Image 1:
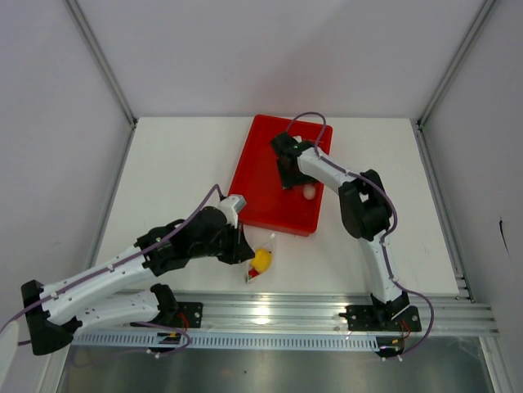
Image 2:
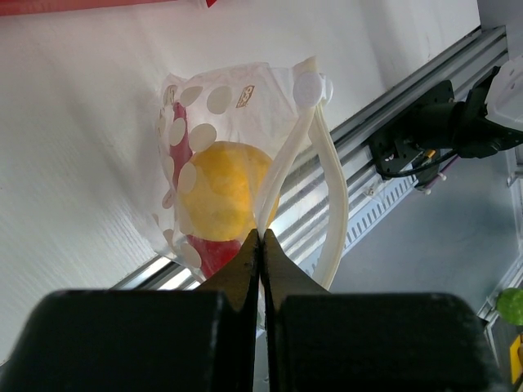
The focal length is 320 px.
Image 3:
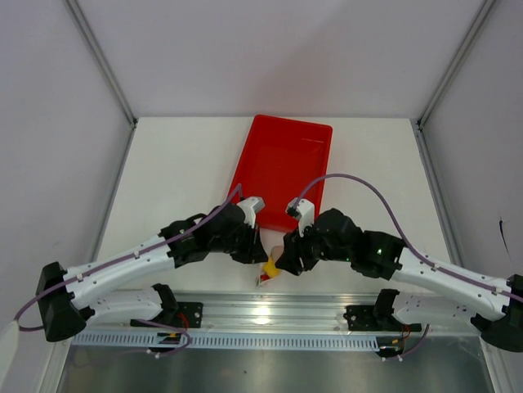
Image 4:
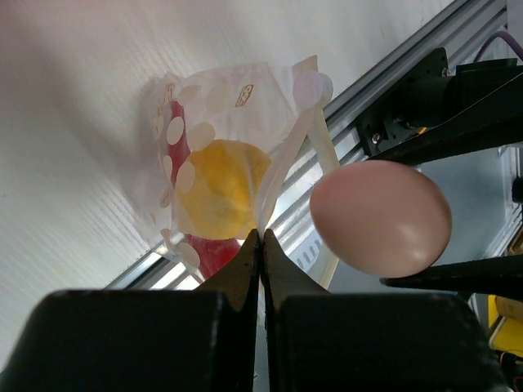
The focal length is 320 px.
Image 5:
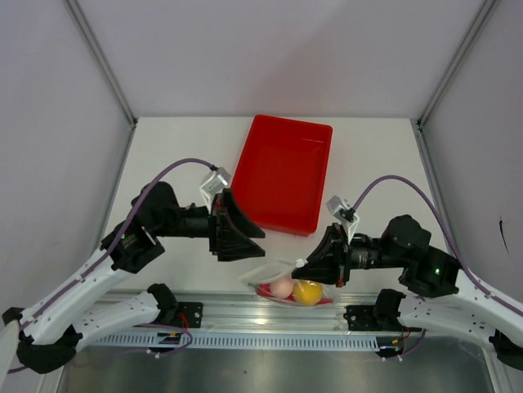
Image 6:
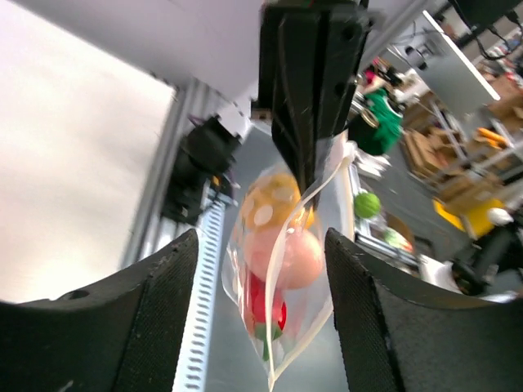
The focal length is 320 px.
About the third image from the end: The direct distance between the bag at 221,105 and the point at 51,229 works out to 16.0 centimeters.
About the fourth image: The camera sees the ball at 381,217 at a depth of 11.9 centimeters.
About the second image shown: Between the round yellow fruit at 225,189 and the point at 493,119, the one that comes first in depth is the round yellow fruit at 225,189.
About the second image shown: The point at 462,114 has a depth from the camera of 38.9 centimeters.
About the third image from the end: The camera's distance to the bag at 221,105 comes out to 18.3 centimeters.
